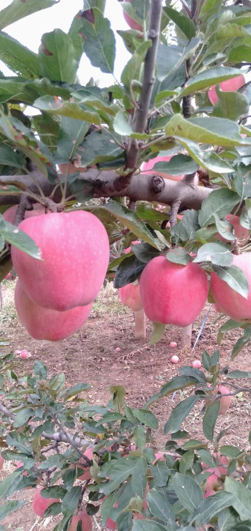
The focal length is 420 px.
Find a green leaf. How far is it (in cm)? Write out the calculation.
Location: (209, 79)
Edge pixels: (179, 94), (237, 68)
Apparent span = sqrt((237 - 179)^2 + (94 - 68)^2) = 64 px
Actual span ≈ 7.3 cm
Distance from the camera = focal length * actual span / apparent span = 420 * 7.3 / 64 = 47.9 cm
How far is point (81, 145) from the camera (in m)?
0.590
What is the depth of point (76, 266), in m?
0.574
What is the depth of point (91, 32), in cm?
54.8
